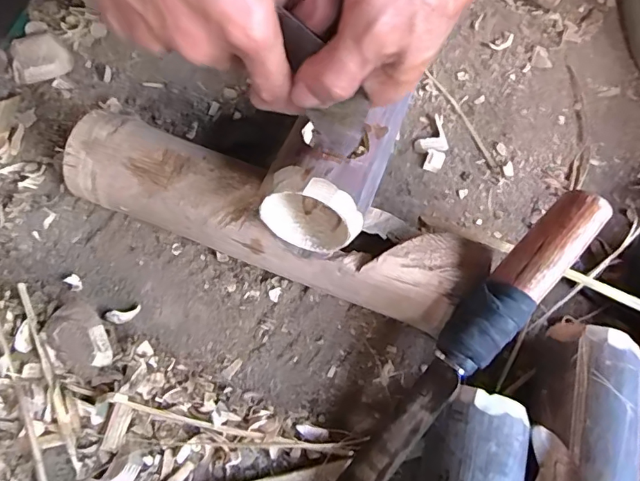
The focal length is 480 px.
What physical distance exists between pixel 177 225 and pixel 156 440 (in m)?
0.15

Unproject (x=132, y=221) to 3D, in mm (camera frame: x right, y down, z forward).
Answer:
(-148, -15, 376)

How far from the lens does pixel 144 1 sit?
7.30 inches

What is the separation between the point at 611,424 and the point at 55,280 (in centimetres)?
37.8

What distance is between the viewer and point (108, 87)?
0.43m

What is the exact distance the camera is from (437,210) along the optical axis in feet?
1.28

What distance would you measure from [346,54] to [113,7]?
98 mm

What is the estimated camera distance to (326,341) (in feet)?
1.13

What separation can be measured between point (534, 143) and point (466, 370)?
0.23 meters

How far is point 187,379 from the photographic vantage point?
325 mm

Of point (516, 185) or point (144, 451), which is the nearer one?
point (144, 451)

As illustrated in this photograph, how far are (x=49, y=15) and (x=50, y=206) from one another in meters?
0.21

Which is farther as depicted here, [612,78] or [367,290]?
[612,78]

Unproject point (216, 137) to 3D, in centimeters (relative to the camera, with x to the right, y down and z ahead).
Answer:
(-8.9, -8.8, 40.8)

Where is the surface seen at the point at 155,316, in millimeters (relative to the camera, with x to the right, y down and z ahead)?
(-120, 56, 349)

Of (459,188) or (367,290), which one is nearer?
(367,290)

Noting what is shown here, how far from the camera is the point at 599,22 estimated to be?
48.2cm

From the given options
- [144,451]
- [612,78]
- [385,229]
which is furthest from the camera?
[612,78]

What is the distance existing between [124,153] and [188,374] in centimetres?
16.6

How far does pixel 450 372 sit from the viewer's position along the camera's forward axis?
0.29m

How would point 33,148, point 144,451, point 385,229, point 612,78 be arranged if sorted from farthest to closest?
point 612,78, point 33,148, point 385,229, point 144,451

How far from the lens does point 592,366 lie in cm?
27.6

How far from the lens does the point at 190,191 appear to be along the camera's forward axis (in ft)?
1.13
